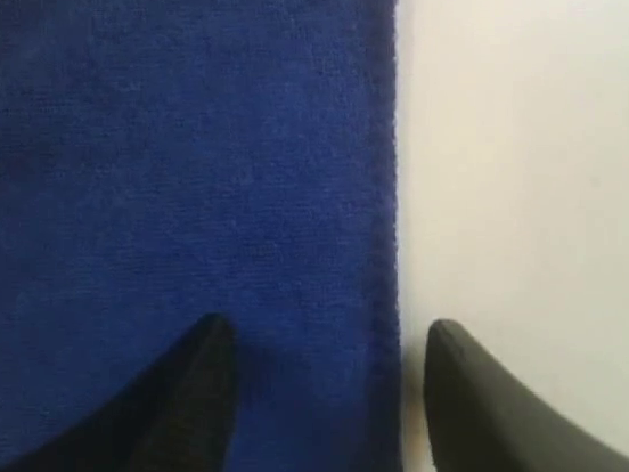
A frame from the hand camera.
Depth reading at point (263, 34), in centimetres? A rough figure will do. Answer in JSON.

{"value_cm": 12}

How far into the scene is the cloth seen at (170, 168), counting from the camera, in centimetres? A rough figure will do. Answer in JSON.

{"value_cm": 12}

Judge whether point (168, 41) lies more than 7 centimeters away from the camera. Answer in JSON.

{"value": true}

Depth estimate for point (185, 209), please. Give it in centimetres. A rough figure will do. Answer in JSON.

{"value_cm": 12}

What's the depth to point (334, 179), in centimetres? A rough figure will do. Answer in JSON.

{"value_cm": 12}

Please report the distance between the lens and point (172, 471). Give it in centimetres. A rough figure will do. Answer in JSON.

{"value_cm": 8}

